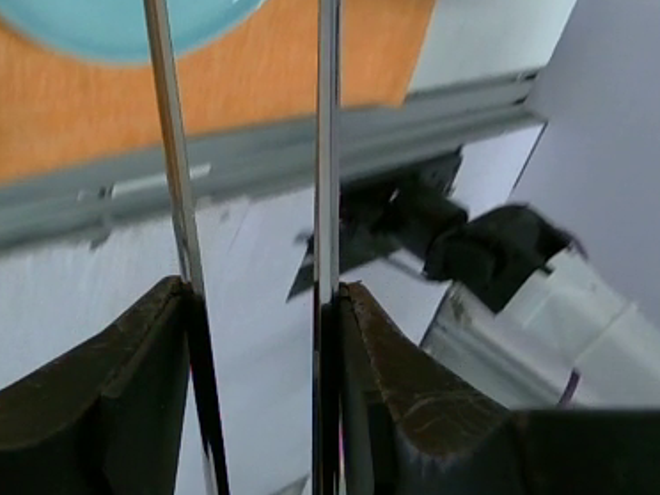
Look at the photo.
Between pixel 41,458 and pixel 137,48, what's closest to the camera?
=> Pixel 41,458
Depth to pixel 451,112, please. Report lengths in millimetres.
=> Roughly 671 mm
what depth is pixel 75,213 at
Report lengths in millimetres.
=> Roughly 379 mm
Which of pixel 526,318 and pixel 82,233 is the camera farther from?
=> Pixel 526,318
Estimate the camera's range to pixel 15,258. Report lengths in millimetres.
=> Roughly 347 mm
